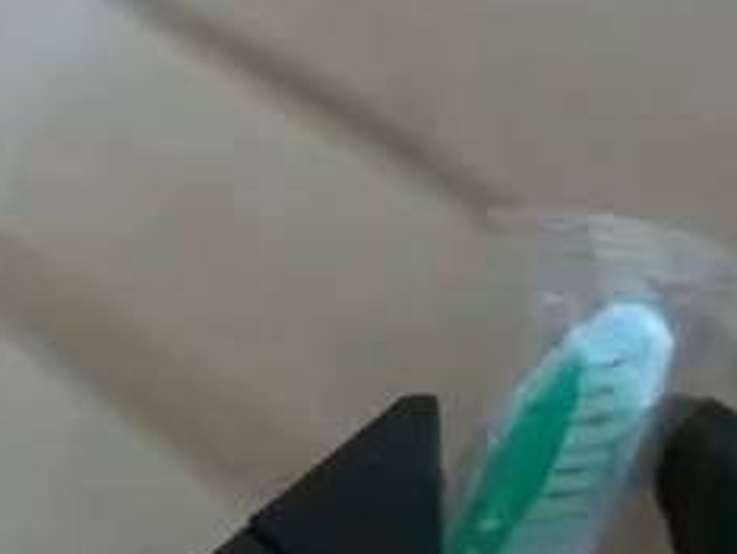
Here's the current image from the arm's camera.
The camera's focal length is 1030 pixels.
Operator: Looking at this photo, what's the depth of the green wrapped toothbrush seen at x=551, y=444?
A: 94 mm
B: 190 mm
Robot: A
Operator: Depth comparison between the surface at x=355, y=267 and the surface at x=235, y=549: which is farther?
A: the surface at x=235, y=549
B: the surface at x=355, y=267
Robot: B
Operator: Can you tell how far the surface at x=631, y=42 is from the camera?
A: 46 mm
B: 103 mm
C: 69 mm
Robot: B
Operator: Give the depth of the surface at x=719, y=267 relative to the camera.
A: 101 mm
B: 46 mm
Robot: A
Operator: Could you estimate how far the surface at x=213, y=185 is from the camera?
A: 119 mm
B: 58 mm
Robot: A
